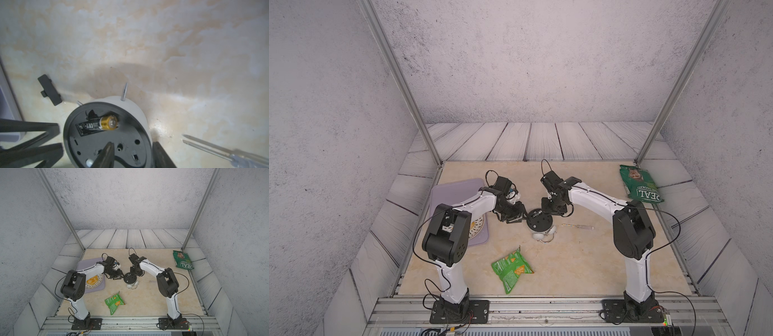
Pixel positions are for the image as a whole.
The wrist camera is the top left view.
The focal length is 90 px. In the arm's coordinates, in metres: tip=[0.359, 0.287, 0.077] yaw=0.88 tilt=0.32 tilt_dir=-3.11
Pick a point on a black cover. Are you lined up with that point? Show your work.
Black cover: at (49, 89)
Where the gripper would land: (139, 138)
Offset right in the image ≈ -0.179 m
Offset up in the image ≈ 0.027 m
Image right, in the arm's axes = (cos(yaw), sin(yaw)) = (cos(0.88), sin(0.88)) = (0.637, 0.771)
Image up, in the arm's axes = (-sin(yaw), cos(yaw)) = (-0.771, 0.637)
Move = offset right × image right + offset up × image up = -0.179 × (0.637, 0.771) + 0.027 × (-0.771, 0.637) = (-0.135, -0.121) m
Goal = tip + move = (0.359, 0.287) + (-0.135, -0.121) = (0.224, 0.166) m
Length of the move = √((-0.135)² + (-0.121)²) = 0.181 m
Lined up (within 0.02 m)? 0.181 ≥ 0.02, so no
